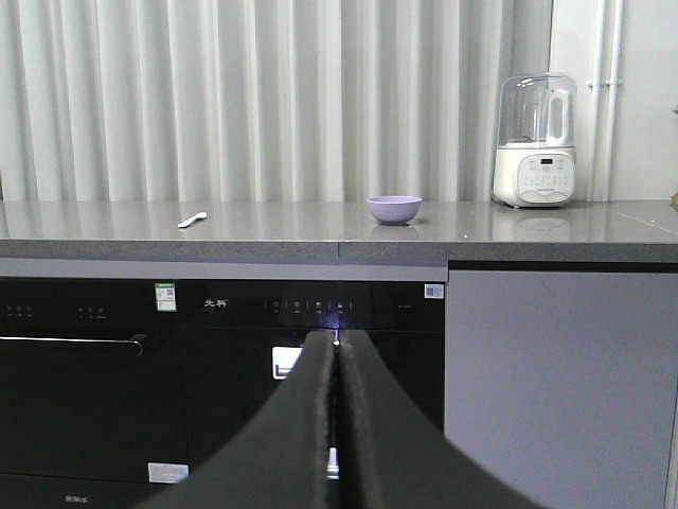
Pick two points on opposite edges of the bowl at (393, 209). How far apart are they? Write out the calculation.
Physical size ≈ 10.9 cm
Edge pixels: (371, 209), (417, 209)
Size in the image = 417 - 371 = 46 px
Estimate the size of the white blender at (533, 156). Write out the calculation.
Physical size ≈ 35.5 cm
Edge pixels: (533, 206), (535, 76)
Size in the image = √((535 - 533)² + (206 - 76)²) = 130 px
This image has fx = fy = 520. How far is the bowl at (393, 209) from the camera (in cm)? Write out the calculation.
Depth = focal length × physical size / size in the image = 520 × 10.9 / 46 = 123.2 cm
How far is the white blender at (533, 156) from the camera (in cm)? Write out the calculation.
Depth = focal length × physical size / size in the image = 520 × 35.5 / 130 = 142.0 cm
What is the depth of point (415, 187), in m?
1.67
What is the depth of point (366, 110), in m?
1.65
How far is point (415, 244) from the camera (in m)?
1.06
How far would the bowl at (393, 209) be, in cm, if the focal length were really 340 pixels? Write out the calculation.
Depth = focal length × physical size / size in the image = 340 × 10.9 / 46 = 80.6 cm
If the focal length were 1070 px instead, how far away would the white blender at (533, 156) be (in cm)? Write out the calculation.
Depth = focal length × physical size / size in the image = 1070 × 35.5 / 130 = 292.2 cm
